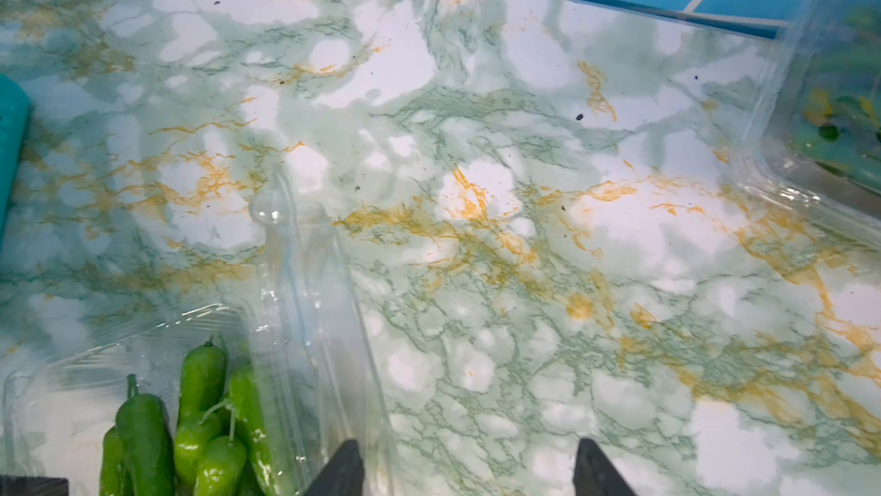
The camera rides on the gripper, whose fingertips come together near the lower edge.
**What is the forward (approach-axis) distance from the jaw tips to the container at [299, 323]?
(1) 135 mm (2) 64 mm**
1

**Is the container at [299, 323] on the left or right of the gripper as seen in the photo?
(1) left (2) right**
1

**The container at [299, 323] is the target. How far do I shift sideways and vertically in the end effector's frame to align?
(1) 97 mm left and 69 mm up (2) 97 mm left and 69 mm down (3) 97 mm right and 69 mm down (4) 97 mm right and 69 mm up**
2

